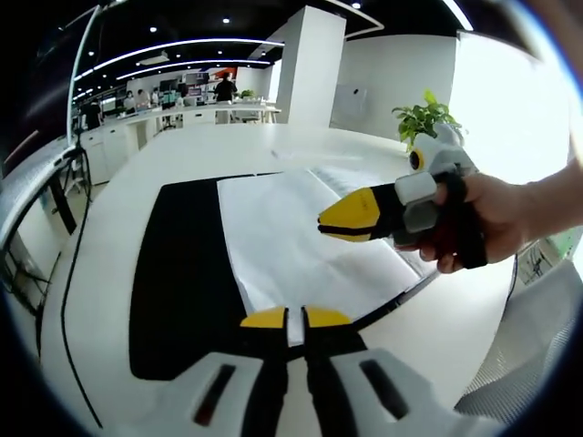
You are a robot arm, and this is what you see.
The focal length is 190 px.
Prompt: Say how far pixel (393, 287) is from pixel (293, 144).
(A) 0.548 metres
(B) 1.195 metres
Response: A

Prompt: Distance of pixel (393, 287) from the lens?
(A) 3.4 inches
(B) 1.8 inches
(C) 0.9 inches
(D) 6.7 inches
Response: D

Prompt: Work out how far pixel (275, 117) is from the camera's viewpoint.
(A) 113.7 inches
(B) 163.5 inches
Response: A

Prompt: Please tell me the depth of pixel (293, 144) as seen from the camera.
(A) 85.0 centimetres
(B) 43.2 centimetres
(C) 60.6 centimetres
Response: C

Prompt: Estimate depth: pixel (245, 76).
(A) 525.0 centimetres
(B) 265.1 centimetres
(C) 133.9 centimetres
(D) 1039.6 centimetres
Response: A

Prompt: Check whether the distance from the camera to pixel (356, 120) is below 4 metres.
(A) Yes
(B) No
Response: A

